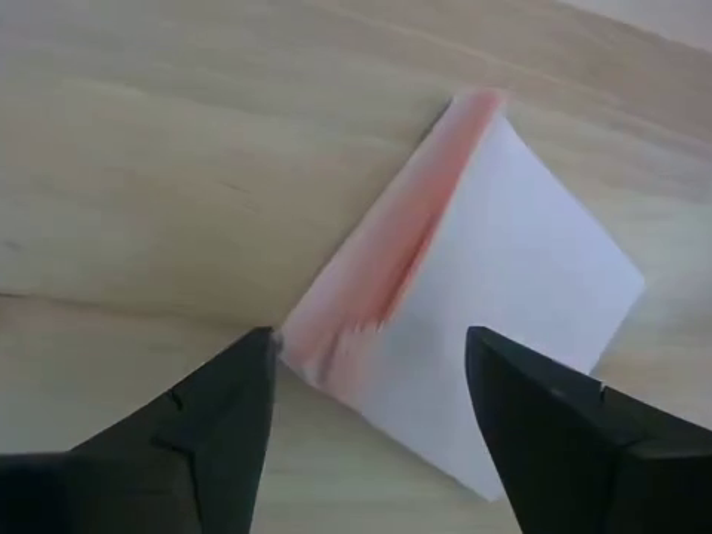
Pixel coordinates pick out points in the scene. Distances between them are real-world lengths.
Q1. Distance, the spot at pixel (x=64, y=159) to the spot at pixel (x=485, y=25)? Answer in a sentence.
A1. That's roughly 0.108 metres.

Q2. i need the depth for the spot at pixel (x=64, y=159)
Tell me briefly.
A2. Depth: 0.102 metres.

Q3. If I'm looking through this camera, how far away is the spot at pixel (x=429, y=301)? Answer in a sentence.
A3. The depth is 0.130 metres.

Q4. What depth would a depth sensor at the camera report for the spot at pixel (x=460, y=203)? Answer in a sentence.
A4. The camera is 0.129 metres from the spot at pixel (x=460, y=203).

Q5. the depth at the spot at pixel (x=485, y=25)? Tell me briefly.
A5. Looks like 0.127 metres.

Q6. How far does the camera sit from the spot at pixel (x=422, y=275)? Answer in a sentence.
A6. The spot at pixel (x=422, y=275) sits about 0.128 metres away.

